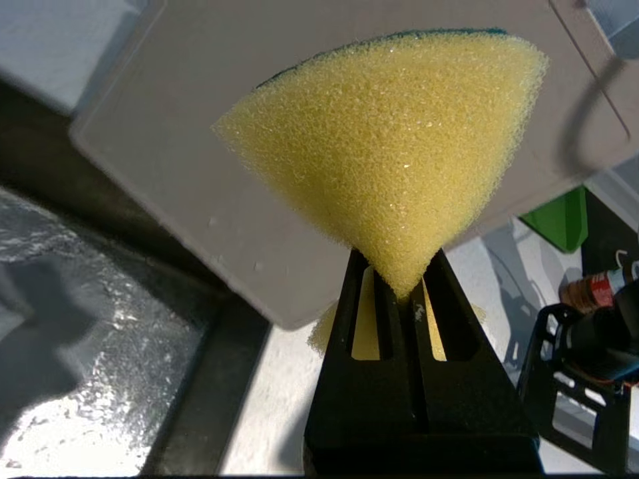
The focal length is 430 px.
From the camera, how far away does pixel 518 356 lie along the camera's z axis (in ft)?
2.11

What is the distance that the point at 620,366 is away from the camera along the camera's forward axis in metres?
0.51

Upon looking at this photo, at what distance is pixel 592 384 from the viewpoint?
558mm

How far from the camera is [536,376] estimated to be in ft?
1.84

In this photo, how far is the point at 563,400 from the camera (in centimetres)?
55.9

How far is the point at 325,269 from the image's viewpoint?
14.02 inches

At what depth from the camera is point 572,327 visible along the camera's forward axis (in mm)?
573

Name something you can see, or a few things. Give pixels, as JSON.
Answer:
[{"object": "sponge", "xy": [385, 146]}, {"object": "cutting board", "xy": [198, 167]}]

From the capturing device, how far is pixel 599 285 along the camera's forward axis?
727 millimetres
